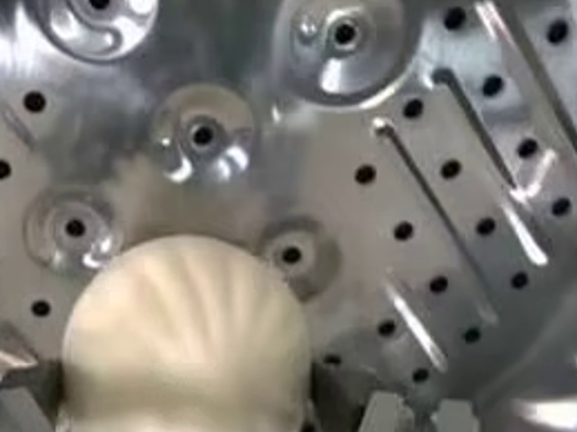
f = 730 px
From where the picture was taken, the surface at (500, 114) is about 9 inches away.
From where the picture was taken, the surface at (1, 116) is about 8 inches away.
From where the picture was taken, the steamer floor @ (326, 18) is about 9 inches away.
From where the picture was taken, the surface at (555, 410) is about 10 inches away.
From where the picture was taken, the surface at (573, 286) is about 10 inches away.
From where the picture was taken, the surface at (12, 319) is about 10 inches away.
